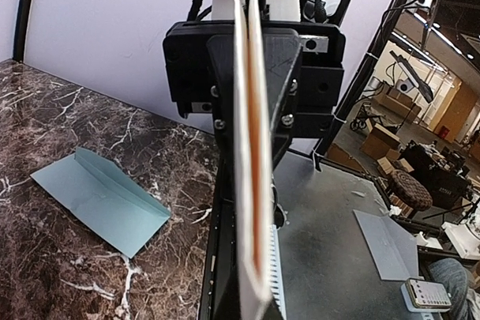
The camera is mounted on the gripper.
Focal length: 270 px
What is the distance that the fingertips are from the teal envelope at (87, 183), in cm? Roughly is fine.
The fingertips are 39 centimeters from the teal envelope at (87, 183).
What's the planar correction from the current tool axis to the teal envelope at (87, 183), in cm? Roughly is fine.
To line the gripper up with the teal envelope at (87, 183) in its own frame, it should move 25 centimeters to the left and 15 centimeters down.
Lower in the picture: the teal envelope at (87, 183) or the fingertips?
In the picture, the fingertips appear lower than the teal envelope at (87, 183).
